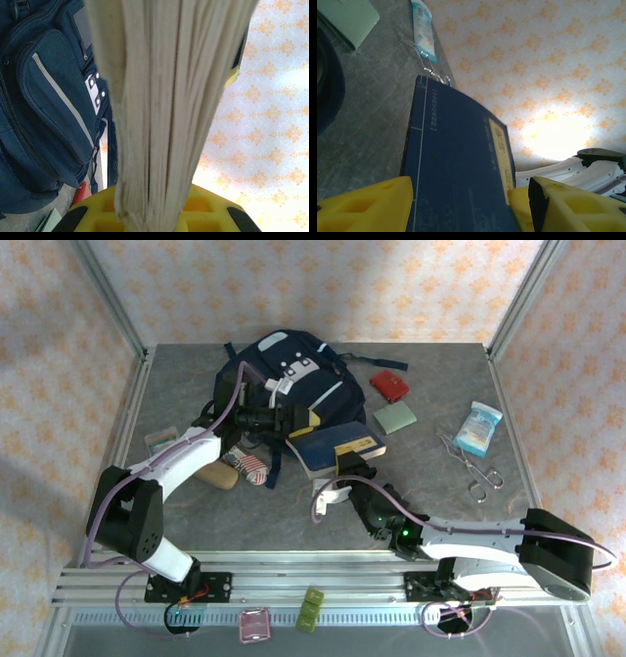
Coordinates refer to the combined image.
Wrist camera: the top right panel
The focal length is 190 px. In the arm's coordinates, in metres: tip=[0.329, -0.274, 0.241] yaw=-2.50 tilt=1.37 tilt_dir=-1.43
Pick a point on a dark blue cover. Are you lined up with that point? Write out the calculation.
Dark blue cover: at (457, 169)
Spot straight below the gripper: (433, 190)
Gap right in the picture ≈ 0.020 m
Gap up in the picture ≈ 0.017 m
Picture right, in the arm's axes = (cos(yaw), sin(yaw)) = (cos(-2.50), sin(-2.50)) = (-0.801, -0.598)
Picture up, in the arm's axes = (-sin(yaw), cos(yaw)) = (0.598, -0.801)
Move = gap right × picture right + gap up × picture up = 0.020 × (-0.801, -0.598) + 0.017 × (0.598, -0.801) = (-0.006, -0.026) m
New position = tip + move = (0.329, -0.274) + (-0.006, -0.026) = (0.323, -0.300) m
Length of the move = √((-0.006)² + (-0.026)²) = 0.027 m
Lined up (within 0.02 m)? 0.027 ≥ 0.02, so no
